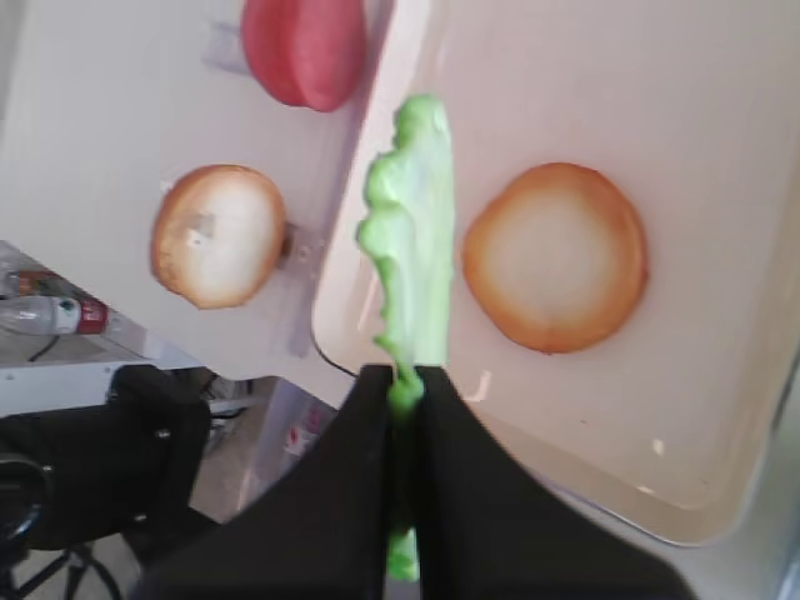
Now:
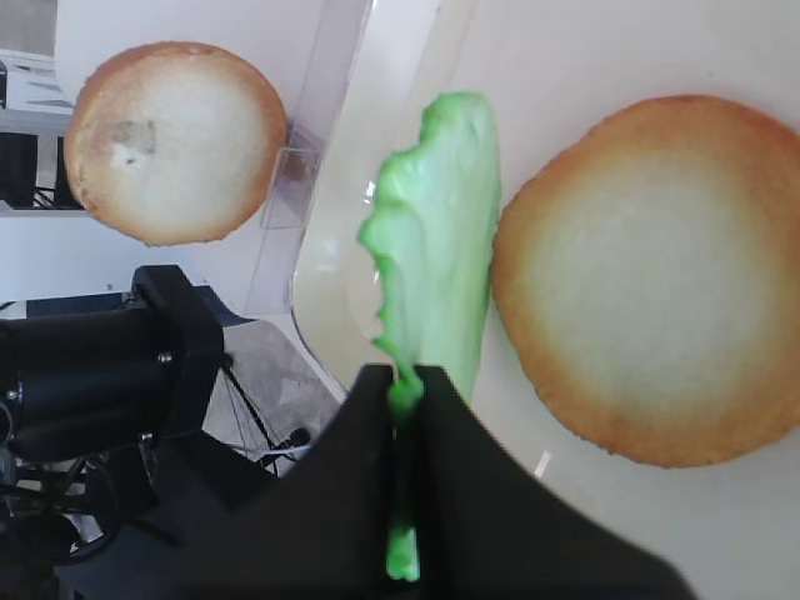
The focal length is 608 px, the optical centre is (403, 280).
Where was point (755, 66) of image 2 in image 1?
[579, 148]
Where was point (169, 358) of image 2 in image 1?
[166, 434]
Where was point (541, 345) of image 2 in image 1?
[500, 306]
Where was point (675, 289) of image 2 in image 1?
[566, 254]
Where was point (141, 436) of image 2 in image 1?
[136, 518]
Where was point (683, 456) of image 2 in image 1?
[588, 338]
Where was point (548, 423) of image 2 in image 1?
[507, 361]
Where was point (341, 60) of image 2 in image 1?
[327, 175]
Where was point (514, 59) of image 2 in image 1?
[451, 160]
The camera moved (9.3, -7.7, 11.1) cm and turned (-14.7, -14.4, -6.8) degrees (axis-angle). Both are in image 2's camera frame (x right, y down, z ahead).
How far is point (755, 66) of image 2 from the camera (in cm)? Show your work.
Match in image 1: (579, 148)
Lens distortion: small
With the camera's turn undone = (579, 148) rotated by (14.7, 14.4, 6.8) degrees = (820, -21)
Shift in y = -21 − 66 = -87 px
Pixels from centre = -21 − 280 = -301 px
Depth = (focal length × move down − pixels from centre × move ahead) / shift = (608 × (-7.7) − (-301) × 11.1) / (-87) = (-4681.6 − (-3341.1)) / (-87) = -1340.5 / (-87) = 15.4 cm
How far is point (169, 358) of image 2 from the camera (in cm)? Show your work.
Match in image 1: (166, 434)
Lens distortion: small
With the camera's turn undone = (166, 434) rotated by (14.7, 14.4, 6.8) degrees = (327, 252)
Shift in x = 327 − 169 = 158 px
Pixels from centre = 327 − 403 = -76 px
Depth = (focal length × move right − pixels from centre × move ahead) / shift = (608 × 9.3 − (-76) × 11.1) / 158 = (5654.4 − (-843.6)) / 158 = 6498 / 158 = 41.1 cm
